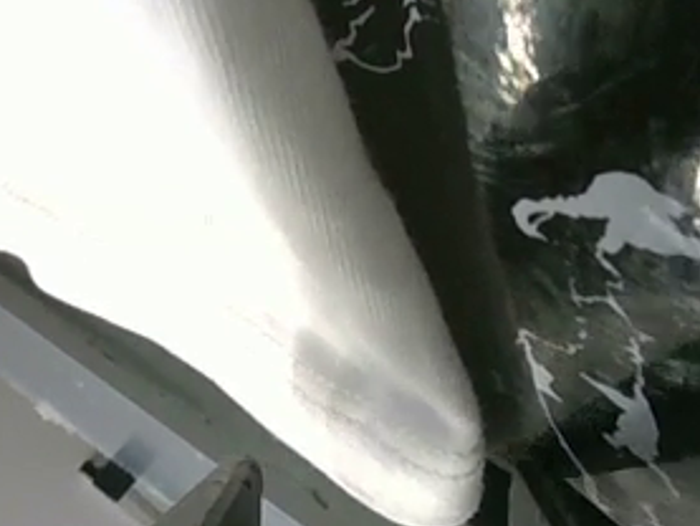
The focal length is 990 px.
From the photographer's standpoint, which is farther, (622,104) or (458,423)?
(458,423)

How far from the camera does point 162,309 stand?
167mm

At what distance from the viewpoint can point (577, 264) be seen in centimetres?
9.4

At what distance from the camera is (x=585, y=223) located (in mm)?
88

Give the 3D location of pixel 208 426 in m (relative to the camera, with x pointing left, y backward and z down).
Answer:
(0.042, -0.297, 0.049)

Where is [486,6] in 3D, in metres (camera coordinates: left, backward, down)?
(-0.010, -0.075, -0.019)

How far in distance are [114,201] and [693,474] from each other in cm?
8.9

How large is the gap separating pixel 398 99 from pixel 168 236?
2.41 inches

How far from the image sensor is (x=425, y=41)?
3.28 inches

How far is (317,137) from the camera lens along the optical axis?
0.298 feet

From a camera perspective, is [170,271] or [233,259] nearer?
[233,259]

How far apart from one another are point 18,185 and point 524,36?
121 mm

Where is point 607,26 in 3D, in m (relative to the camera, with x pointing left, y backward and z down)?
(-0.018, -0.068, -0.016)

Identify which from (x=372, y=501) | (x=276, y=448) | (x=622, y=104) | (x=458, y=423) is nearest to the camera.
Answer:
(x=622, y=104)

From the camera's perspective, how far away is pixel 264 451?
0.270 m

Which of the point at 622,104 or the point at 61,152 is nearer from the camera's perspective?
the point at 622,104

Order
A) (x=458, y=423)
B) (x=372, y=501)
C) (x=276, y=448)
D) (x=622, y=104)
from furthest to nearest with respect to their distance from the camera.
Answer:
(x=276, y=448), (x=372, y=501), (x=458, y=423), (x=622, y=104)

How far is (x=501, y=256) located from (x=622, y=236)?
0.019 meters

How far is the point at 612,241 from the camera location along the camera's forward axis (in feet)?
0.285

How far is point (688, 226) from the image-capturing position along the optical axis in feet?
0.256

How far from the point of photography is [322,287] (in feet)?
0.357
